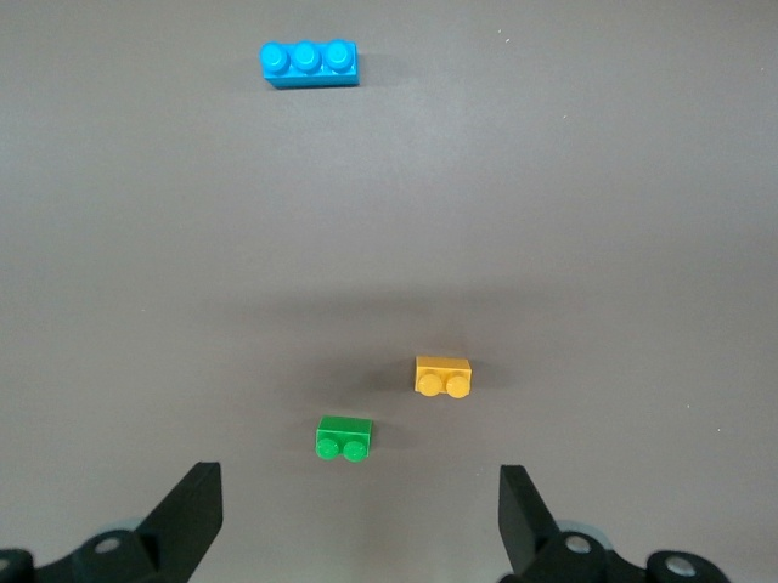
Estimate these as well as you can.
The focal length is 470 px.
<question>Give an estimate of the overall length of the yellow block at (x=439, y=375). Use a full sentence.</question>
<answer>Lengthwise, the yellow block at (x=439, y=375) comes in at around 62 millimeters.</answer>
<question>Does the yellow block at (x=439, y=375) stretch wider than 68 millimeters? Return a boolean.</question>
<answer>False</answer>
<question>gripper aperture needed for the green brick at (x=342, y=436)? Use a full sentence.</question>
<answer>The green brick at (x=342, y=436) is approximately 44 millimeters in width.</answer>
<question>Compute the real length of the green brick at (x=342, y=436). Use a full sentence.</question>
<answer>The longest side of the green brick at (x=342, y=436) is approximately 64 millimeters.</answer>
